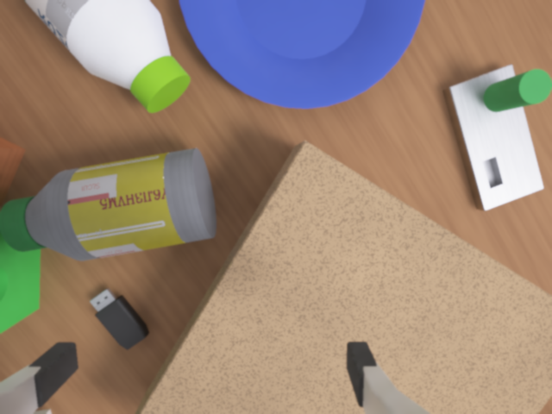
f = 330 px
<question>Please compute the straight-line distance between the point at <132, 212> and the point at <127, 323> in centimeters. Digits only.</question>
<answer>9</answer>
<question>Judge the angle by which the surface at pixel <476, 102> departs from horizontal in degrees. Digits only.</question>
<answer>0</answer>
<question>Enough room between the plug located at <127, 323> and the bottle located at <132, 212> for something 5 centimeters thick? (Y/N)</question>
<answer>N</answer>
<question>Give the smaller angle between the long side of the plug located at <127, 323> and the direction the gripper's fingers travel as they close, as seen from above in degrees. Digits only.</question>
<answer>56</answer>
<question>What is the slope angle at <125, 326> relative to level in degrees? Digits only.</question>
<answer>0</answer>
